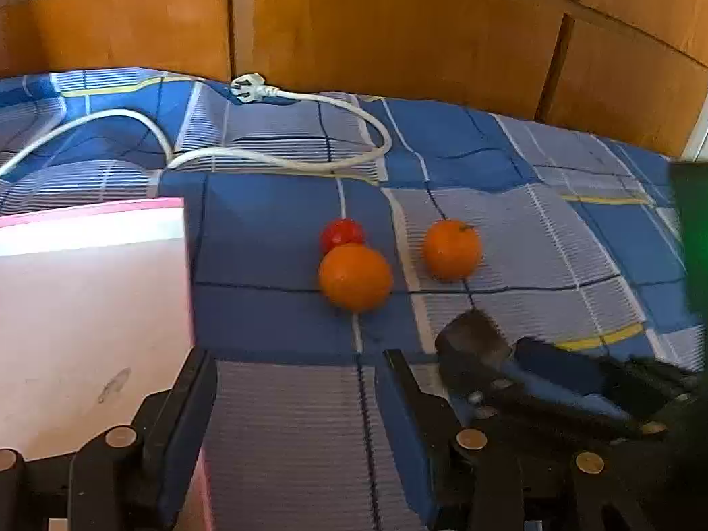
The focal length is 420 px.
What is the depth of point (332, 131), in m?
0.35
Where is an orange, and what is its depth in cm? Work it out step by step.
Location: (355, 276)
Edges: (321, 261), (388, 294)
Size in the image = √((388 - 321)² + (294 - 261)²) = 75 px
Physical size ≈ 4.0 cm
Distance from the camera = focal length · physical size / size in the image = 420 · 4.0 / 75 = 22.4 cm
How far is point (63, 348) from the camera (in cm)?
19.0
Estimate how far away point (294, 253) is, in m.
0.25
